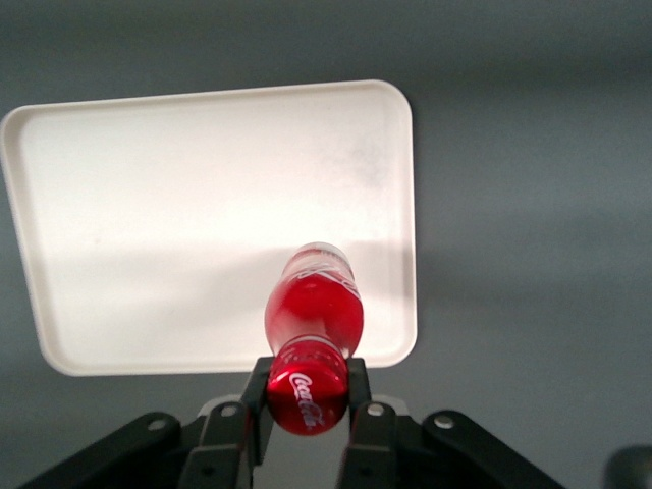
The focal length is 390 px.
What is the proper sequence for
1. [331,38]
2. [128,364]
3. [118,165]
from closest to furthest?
1. [331,38]
2. [118,165]
3. [128,364]

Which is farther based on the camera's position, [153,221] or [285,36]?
[153,221]

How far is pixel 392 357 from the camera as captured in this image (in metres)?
0.386

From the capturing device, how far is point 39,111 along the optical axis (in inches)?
14.05

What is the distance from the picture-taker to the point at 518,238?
14.34 inches

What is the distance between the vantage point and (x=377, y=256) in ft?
1.215

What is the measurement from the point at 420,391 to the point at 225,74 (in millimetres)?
355

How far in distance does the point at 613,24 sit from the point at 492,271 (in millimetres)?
232

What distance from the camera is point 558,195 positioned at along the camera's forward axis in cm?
35.6

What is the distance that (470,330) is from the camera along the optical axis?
15.05 inches

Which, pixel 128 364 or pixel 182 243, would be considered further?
pixel 128 364

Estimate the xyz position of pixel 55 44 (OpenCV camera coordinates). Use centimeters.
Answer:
(-24.5, -17.9, 34.6)

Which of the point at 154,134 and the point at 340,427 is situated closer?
the point at 154,134

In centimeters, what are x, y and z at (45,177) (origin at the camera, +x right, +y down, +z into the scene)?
(-27.0, -6.4, 36.8)

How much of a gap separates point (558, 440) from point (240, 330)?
1.131ft

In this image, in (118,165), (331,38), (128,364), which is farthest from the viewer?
(128,364)

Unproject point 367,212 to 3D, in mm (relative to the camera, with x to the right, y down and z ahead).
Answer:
(34, -30, 363)

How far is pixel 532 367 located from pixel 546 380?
0.021m

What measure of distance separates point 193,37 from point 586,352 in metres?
0.473

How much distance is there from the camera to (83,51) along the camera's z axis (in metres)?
0.347

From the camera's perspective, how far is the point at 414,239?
366 millimetres

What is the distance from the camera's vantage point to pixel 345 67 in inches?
13.47

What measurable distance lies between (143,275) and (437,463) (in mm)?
356
